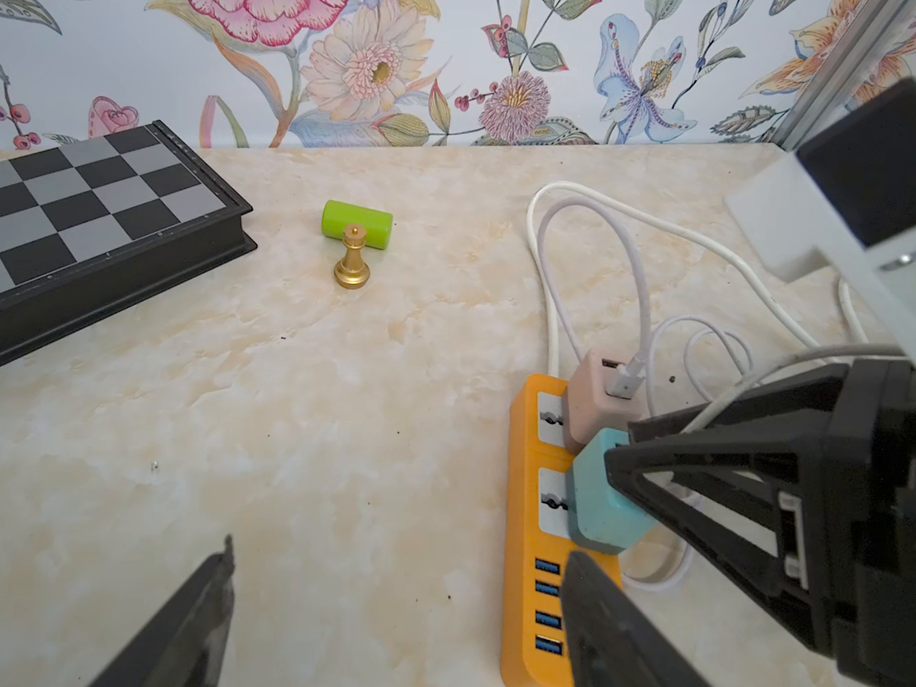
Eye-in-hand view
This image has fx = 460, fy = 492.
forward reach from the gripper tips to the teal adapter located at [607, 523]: 8.3 centimetres
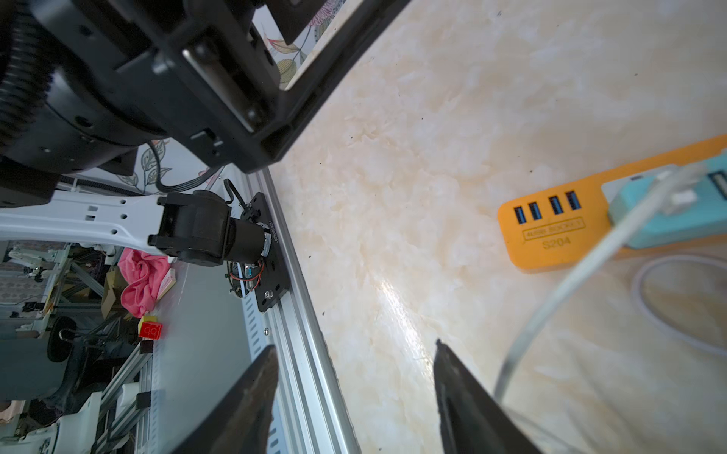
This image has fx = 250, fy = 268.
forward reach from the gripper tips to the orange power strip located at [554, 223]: 8.9 centimetres
